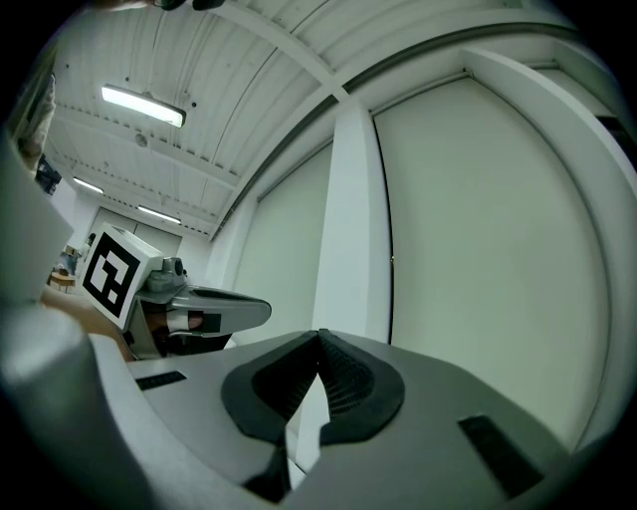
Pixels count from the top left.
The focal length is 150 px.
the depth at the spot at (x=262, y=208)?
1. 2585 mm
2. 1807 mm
2
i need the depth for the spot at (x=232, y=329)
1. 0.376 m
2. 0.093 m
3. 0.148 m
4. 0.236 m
3
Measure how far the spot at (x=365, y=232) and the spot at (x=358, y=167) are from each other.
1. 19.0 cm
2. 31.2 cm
2
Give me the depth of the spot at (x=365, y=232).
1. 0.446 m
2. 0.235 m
1
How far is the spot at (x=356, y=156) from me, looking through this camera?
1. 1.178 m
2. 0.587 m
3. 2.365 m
2
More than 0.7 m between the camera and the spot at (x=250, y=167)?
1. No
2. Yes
2
